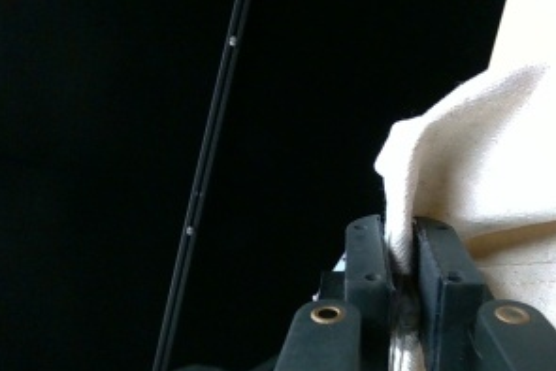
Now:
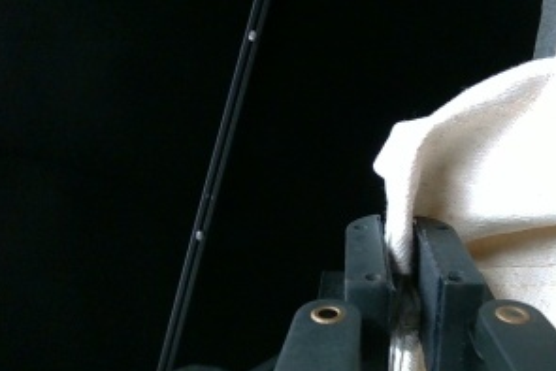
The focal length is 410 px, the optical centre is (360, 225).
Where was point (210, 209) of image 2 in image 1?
[199, 206]
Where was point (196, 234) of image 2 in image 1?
[187, 230]
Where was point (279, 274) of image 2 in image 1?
[269, 267]
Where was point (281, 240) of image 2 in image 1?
[269, 234]
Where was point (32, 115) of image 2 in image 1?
[29, 122]
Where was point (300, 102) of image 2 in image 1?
[281, 102]
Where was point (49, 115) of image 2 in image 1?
[45, 122]
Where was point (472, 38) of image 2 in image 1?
[443, 36]
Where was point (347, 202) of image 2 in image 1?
[331, 196]
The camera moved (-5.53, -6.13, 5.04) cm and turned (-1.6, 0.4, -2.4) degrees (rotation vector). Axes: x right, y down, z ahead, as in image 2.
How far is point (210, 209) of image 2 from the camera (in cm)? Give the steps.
Same point in image 1: (199, 206)
Lens distortion: small
Without the rotation = (199, 206) rotated by (1.6, -0.4, 2.4) degrees = (197, 188)
Shift in y = 188 - 209 = -21 px
Pixels from centre = 188 - 225 = -37 px
Depth = (focal length · move down - pixels from centre · move ahead) / shift = (410 · (-6.13) - (-37) · 5.04) / (-21) = (-2513.3 - (-186.48)) / (-21) = -2326.82 / (-21) = 110.8 cm
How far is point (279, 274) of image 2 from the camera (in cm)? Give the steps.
Same point in image 1: (269, 267)
Lens distortion: small
Without the rotation = (269, 267) rotated by (1.6, -0.4, 2.4) degrees = (265, 252)
Shift in y = 252 - 274 = -22 px
Pixels from centre = 252 - 225 = 27 px
Depth = (focal length · move down - pixels from centre · move ahead) / shift = (410 · (-6.13) - 27 · 5.04) / (-22) = (-2513.3 - 136.08) / (-22) = -2649.38 / (-22) = 120.4 cm
